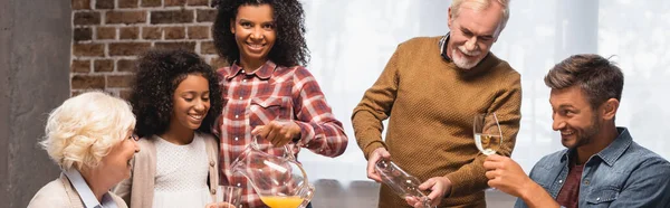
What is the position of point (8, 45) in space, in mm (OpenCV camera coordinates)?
(-1304, -234, 3377)

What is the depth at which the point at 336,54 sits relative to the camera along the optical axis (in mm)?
3531

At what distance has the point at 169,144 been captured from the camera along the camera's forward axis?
2293 mm

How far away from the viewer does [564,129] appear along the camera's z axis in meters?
2.00

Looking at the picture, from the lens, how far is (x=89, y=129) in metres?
1.83

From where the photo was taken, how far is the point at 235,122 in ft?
7.38

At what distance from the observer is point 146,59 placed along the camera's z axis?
2342mm

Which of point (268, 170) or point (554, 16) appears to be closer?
point (268, 170)

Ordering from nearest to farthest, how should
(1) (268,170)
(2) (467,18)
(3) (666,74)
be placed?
(1) (268,170) → (2) (467,18) → (3) (666,74)

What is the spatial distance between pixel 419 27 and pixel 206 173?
4.73ft

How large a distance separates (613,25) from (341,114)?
1.14 meters

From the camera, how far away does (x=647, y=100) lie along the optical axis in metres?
3.27

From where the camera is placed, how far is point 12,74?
3414 mm

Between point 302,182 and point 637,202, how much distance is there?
2.47ft

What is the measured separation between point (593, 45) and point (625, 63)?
0.46 feet

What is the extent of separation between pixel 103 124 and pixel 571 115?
1073 millimetres

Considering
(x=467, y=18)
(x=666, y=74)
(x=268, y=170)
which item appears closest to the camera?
(x=268, y=170)

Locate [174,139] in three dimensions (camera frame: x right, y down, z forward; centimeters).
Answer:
(-44, 10, 231)

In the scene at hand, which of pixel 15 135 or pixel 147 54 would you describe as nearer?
pixel 147 54

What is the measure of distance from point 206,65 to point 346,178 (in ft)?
4.36

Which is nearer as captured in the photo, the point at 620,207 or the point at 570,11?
the point at 620,207

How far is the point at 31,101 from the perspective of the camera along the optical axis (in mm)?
3535

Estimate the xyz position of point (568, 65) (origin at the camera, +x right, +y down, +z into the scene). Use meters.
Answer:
(0.56, -0.09, 2.02)
